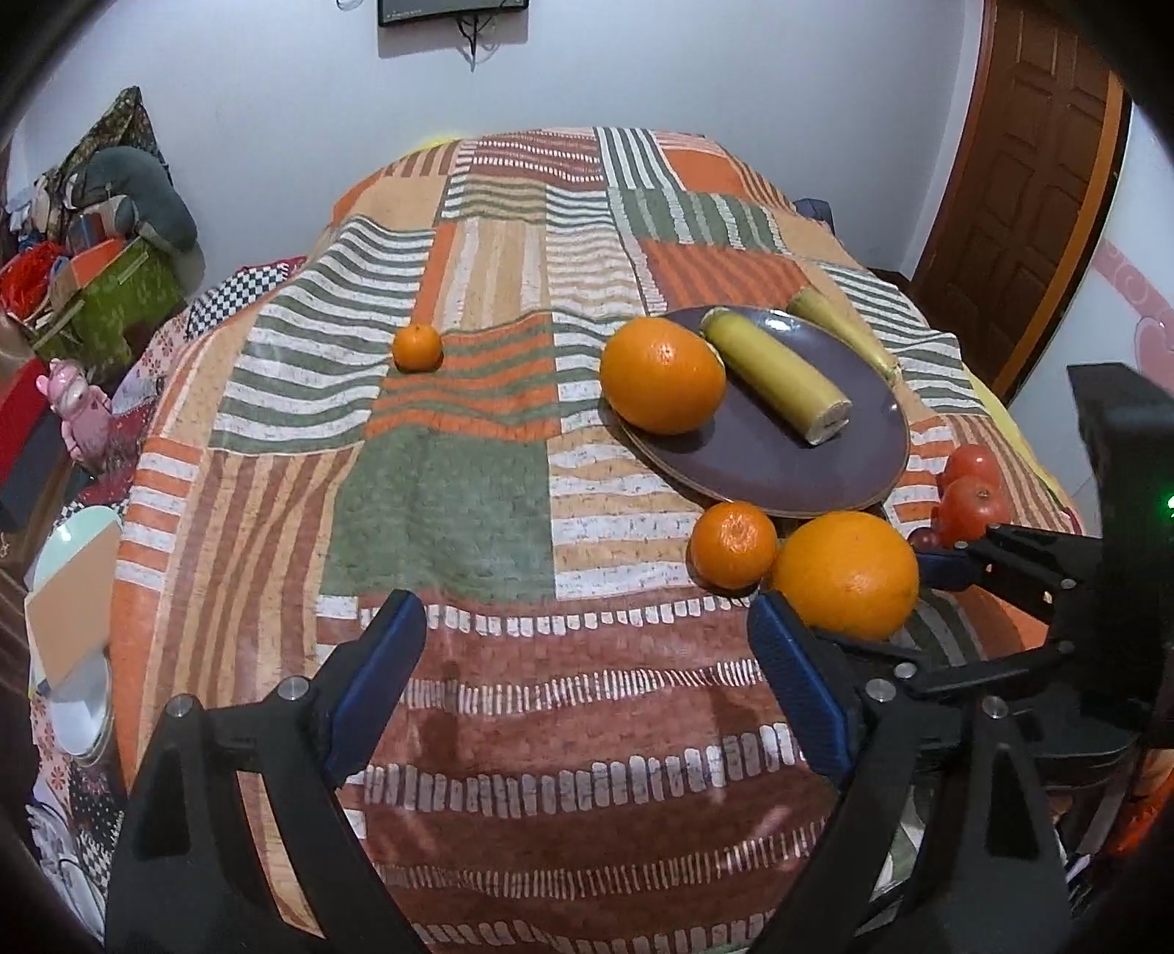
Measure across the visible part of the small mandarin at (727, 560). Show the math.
Actual size ≈ 3.9 cm
Endpoints: (716, 592), (749, 504)
Size in pixels = √((749 - 716)² + (592 - 504)²) = 94 px
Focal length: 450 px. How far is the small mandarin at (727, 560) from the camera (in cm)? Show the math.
Distance = focal length × actual size / size in pixels = 450 × 3.9 / 94 = 18.7 cm
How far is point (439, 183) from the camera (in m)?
0.44
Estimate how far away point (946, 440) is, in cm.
26.4
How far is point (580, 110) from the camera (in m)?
1.03
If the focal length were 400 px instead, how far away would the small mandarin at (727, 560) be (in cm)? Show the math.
Distance = focal length × actual size / size in pixels = 400 × 3.9 / 94 = 16.6 cm
